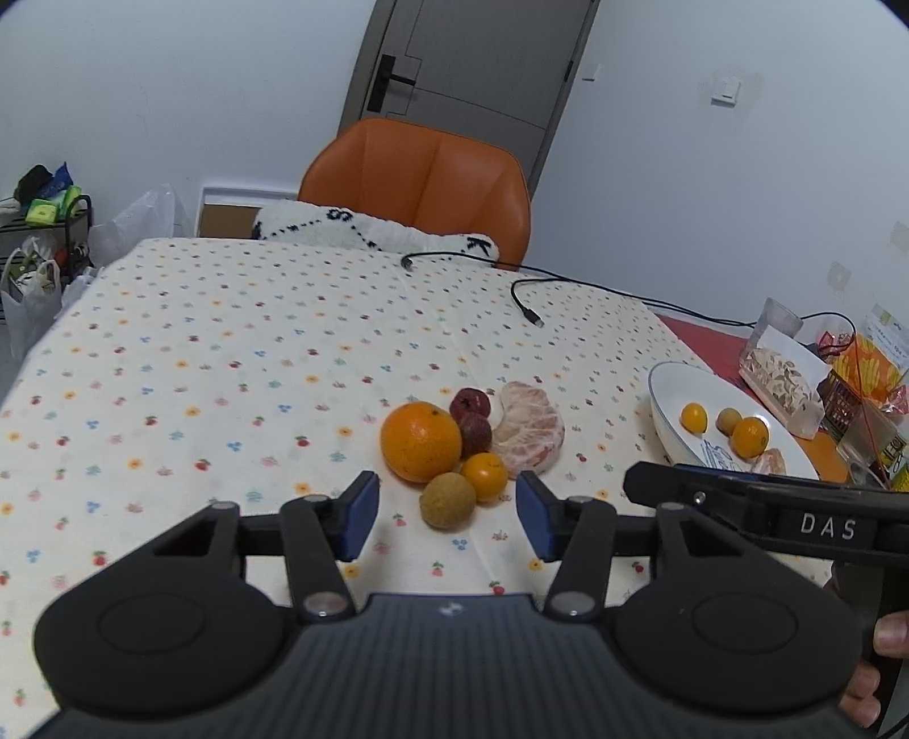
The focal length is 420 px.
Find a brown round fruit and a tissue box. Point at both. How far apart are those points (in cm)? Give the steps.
Brown round fruit: at (447, 500), depth ≈ 18.8 cm
Tissue box: at (781, 378), depth ≈ 45.7 cm
Difference in the image plane ≈ 46.6 cm
Depth difference = 45.7 - 18.8 = 26.9 cm
Distance = √(difference in the image plane² + depth difference²) = √(46.6² + 26.9²) = 53.8 cm
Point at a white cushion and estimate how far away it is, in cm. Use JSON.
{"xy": [369, 233], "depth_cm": 75.0}
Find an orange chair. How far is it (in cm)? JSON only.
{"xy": [417, 182], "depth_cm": 83.4}
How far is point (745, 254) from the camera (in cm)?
86.2
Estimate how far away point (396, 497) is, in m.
0.205
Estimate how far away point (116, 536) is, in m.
0.131
